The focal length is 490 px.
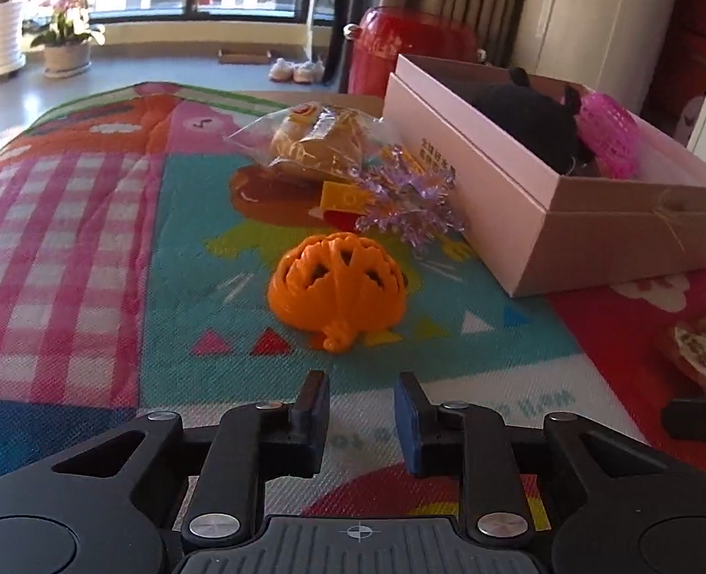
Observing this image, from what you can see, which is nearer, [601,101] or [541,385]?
[541,385]

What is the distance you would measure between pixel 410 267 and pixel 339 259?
0.207 ft

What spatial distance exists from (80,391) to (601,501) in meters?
0.162

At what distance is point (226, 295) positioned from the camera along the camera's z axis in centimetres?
20.8

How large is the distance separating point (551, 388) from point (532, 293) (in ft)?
0.197

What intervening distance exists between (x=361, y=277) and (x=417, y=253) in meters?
0.072

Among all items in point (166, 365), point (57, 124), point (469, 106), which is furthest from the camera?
point (57, 124)

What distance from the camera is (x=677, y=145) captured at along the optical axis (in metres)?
0.305

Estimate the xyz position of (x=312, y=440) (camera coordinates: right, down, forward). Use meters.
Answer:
(-0.008, 0.031, 0.096)

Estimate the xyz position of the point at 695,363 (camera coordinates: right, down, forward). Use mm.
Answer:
(166, 39, 193)

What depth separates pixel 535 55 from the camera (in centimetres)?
91.3

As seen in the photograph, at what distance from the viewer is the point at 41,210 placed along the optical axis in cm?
22.7

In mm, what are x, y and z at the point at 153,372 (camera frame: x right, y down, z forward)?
(-73, 32, 167)

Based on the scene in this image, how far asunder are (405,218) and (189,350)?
0.435 ft

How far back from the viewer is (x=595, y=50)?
0.819 meters

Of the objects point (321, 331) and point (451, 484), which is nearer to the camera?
point (451, 484)

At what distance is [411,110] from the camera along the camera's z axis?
312 millimetres

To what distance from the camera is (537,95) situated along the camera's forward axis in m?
0.305

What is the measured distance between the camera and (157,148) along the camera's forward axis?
0.300 m

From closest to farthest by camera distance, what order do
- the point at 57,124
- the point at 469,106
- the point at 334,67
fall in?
the point at 469,106 → the point at 57,124 → the point at 334,67

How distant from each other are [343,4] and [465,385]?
149.3 cm

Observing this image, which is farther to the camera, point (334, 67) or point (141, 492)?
point (334, 67)

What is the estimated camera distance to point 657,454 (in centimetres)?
7.4
